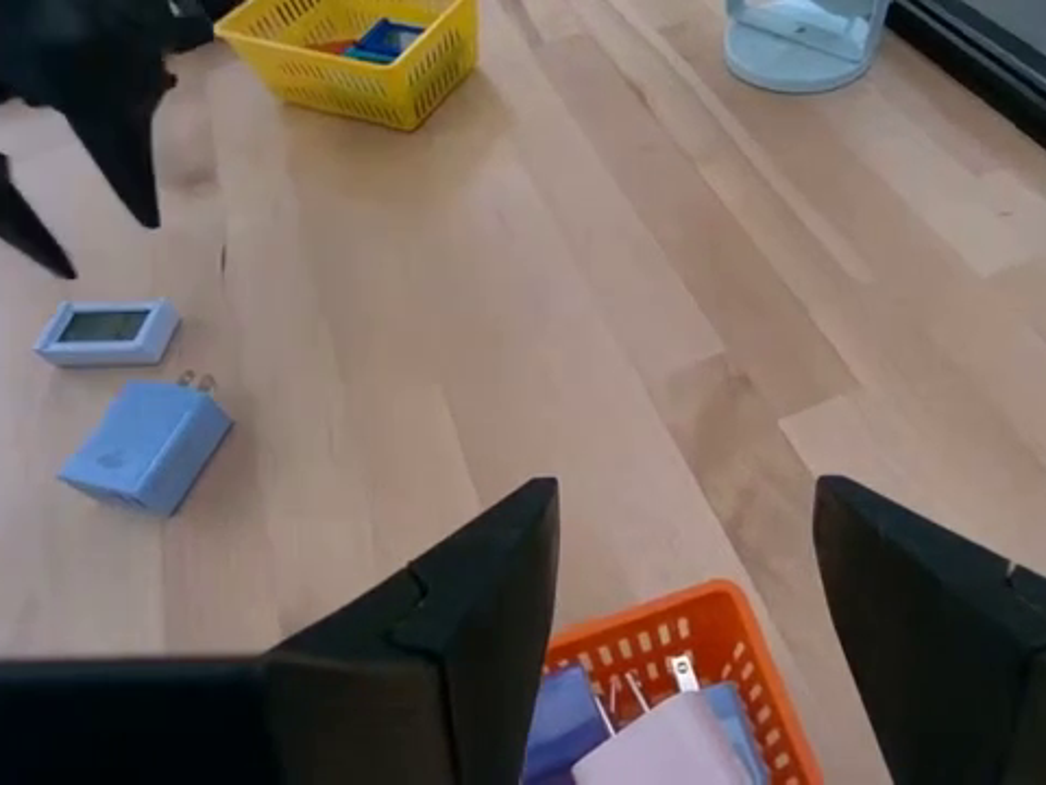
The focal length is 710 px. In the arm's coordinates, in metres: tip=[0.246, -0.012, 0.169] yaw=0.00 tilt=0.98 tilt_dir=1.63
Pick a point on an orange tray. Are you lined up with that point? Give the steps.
Orange tray: pixel (676, 622)
Where the gripper would land if lowered vertically: (707, 698)
Gap right in the image ≈ -0.008 m
Gap up in the image ≈ 0.026 m
Image right, in the arm's axes = (cos(yaw), sin(yaw)) = (cos(0.00), sin(0.00)) = (1.000, 0.000)
Image up, in the arm's axes = (-sin(yaw), cos(yaw)) = (0.000, 1.000)
Move = gap right × image right + gap up × image up = -0.008 × (1.000, 0.000) + 0.026 × (0.000, 1.000) = (-0.008, 0.026) m
Target = tip + move = (0.246, -0.012) + (-0.008, 0.026) = (0.238, 0.014) m
Distance to move = √((-0.008)² + 0.026²) = 0.027 m
Lined up (within 0.02 m)? 0.027 ≥ 0.02, so no
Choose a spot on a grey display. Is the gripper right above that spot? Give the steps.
Grey display: pixel (112, 330)
Where the gripper would land if lowered vertically: (707, 698)
Gap right in the image ≈ -0.311 m
Gap up in the image ≈ 0.200 m
Image right, in the arm's axes = (cos(yaw), sin(yaw)) = (cos(0.00), sin(0.00)) = (1.000, 0.000)
Image up, in the arm's axes = (-sin(yaw), cos(yaw)) = (0.000, 1.000)
Move = gap right × image right + gap up × image up = -0.311 × (1.000, 0.000) + 0.200 × (0.000, 1.000) = (-0.311, 0.200) m
Target = tip + move = (0.246, -0.012) + (-0.311, 0.200) = (-0.065, 0.188) m
Distance to move = √((-0.311)² + 0.200²) = 0.370 m
Lined up (within 0.02 m)? 0.370 ≥ 0.02, so no
